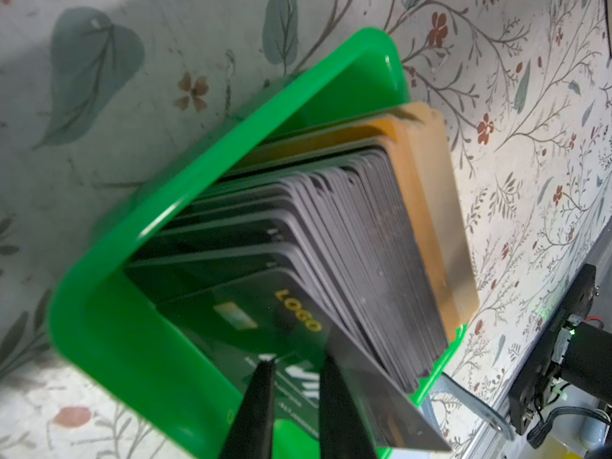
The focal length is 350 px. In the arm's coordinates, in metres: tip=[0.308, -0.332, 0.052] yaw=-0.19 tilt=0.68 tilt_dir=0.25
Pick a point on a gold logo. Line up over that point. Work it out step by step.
Gold logo: at (298, 311)
Where the gripper would land: (290, 384)
Error right in the image ~ -0.004 m
Error up in the image ~ 0.025 m
Image right, in the arm's axes = (cos(yaw), sin(yaw)) = (cos(-0.19), sin(-0.19)) = (0.982, -0.189)
Image up, in the arm's axes = (-sin(yaw), cos(yaw)) = (0.189, 0.982)
Move = error right * image right + error up * image up = -0.004 * (0.982, -0.189) + 0.025 * (0.189, 0.982) = (0.001, 0.025) m
New position = tip + move = (0.308, -0.332) + (0.001, 0.025) = (0.309, -0.307) m
Length of the move = sqrt(0.001**2 + 0.025**2) = 0.025 m
Lined up before moving (within 0.02 m)? 0.025 >= 0.02, so no
